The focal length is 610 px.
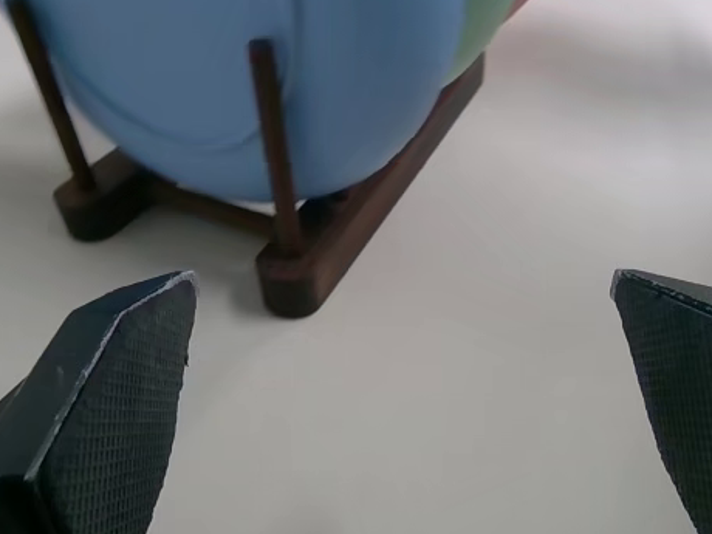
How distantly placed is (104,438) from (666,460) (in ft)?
0.25

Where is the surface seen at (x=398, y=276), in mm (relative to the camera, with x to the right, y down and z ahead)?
(16, 3, 238)

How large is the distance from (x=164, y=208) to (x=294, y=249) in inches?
3.51

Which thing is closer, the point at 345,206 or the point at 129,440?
the point at 129,440

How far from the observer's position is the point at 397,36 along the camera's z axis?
0.556 feet

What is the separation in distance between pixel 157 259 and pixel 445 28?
0.481ft

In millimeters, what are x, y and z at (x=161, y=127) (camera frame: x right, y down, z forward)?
(-75, -54, 234)

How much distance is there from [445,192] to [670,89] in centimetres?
16.7

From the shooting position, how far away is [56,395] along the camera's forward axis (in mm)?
63

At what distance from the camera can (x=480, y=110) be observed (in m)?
0.33

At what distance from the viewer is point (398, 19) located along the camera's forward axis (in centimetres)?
16.6

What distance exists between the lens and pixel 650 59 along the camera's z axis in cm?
37.1

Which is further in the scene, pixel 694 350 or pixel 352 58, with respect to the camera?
pixel 352 58

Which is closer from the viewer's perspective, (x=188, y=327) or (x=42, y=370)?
(x=42, y=370)

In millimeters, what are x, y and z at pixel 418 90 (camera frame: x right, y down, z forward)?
(20, -55, 189)

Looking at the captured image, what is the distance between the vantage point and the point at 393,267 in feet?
0.80

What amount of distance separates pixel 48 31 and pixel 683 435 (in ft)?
0.79

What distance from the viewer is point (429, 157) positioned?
0.30 meters

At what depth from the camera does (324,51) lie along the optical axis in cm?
17.4

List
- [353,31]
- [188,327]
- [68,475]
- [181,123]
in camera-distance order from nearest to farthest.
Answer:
[68,475], [188,327], [353,31], [181,123]

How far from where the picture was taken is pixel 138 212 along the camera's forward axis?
0.27 m

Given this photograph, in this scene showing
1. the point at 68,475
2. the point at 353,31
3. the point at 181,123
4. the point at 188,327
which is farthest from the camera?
the point at 181,123

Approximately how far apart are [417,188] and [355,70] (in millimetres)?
111
